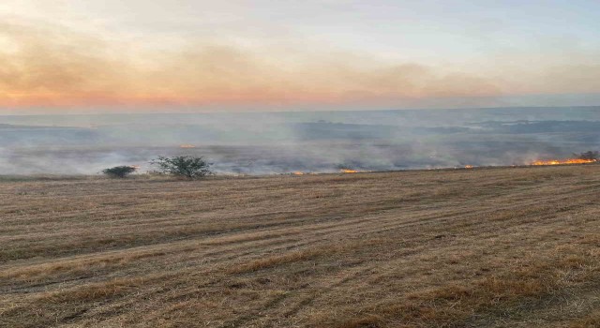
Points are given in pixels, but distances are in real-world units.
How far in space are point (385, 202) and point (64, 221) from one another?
50.7 feet

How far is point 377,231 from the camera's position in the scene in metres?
16.5

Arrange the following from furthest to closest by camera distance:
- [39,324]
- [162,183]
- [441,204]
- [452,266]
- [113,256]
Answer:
1. [162,183]
2. [441,204]
3. [113,256]
4. [452,266]
5. [39,324]

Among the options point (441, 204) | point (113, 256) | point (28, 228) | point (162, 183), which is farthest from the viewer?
point (162, 183)

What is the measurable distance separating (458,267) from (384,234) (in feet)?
14.3

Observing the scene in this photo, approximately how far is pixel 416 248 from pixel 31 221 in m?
16.7

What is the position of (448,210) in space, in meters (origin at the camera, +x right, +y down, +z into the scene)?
(6.76, 2.11, 21.03)

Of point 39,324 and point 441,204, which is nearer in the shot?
point 39,324

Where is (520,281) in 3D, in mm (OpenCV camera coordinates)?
(4934, 2629, 10328)

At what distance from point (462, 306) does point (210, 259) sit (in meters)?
7.21

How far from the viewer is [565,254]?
488 inches

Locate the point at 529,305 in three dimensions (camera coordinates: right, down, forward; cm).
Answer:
(459, 284, 925)

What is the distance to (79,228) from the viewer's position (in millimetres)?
19031

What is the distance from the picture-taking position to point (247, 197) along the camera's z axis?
90.4 feet

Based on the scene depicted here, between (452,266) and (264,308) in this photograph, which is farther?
(452,266)

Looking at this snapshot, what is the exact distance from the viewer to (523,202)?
2217 centimetres

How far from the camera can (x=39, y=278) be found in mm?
11812

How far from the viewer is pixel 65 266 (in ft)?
41.8

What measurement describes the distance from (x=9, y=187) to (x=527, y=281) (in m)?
34.9

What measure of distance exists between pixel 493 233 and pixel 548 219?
11.9 feet

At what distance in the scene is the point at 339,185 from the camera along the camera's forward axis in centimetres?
3312

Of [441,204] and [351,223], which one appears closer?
[351,223]

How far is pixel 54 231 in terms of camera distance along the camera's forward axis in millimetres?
18203
